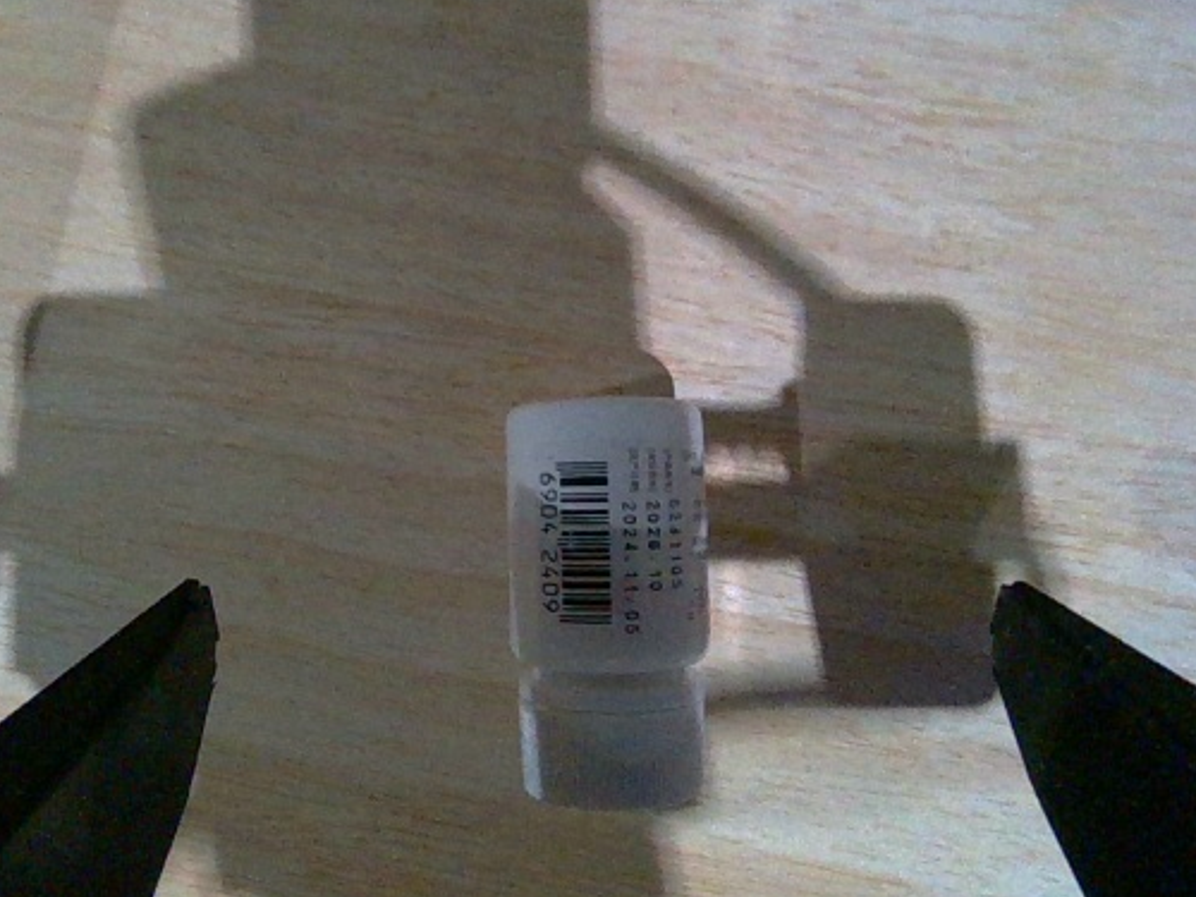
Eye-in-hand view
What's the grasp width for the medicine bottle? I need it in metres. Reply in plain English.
The physical width of the medicine bottle comes out to 0.028m.
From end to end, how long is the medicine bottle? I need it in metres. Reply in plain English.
The longest side of the medicine bottle is approximately 0.056m.
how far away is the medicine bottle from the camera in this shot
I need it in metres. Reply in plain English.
The z-distance from the camera to the medicine bottle is 0.129m.
